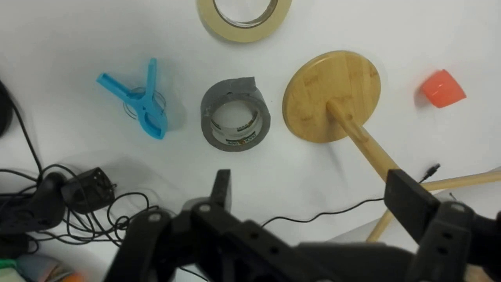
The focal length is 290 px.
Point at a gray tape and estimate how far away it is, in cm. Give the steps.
Position in the image: (237, 139)
Opposite edges: (222, 81), (245, 150)
Apparent span = √((245 − 222)² + (150 − 81)²) = 73 px
Real span ≈ 11.0 cm
Depth = focal length × real span / apparent span = 290 × 11.0 / 73 = 43.7 cm
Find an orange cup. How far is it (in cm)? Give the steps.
Position in the image: (440, 88)
Opposite edges: (431, 76), (452, 103)
Apparent span = √((452 − 431)² + (103 − 76)²) = 34 px
Real span ≈ 5.6 cm
Depth = focal length × real span / apparent span = 290 × 5.6 / 34 = 47.8 cm
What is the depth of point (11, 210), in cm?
44.6
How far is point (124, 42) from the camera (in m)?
0.38
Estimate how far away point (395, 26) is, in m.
0.43
